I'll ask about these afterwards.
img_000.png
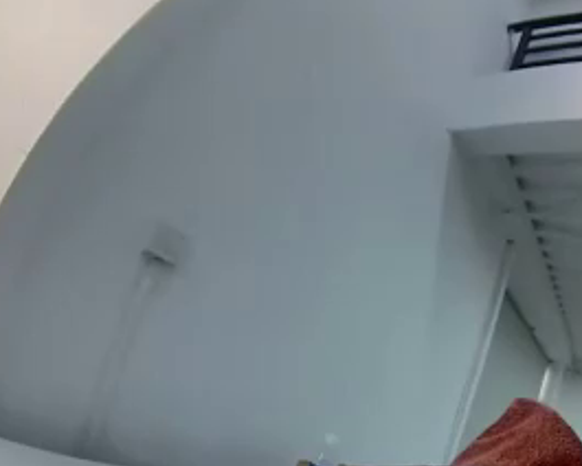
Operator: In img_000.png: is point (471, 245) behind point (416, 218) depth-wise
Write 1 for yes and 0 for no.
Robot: 1
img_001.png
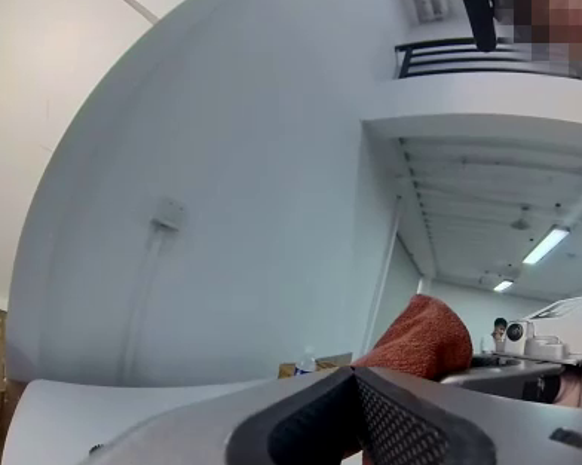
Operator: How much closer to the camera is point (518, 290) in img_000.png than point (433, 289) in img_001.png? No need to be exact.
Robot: 5 feet.
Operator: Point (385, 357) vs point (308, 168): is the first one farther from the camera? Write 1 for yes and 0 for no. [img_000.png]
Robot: 1
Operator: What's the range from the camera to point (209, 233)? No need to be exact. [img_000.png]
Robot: 3 feet.
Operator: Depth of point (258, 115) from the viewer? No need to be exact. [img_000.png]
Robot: 3 feet.
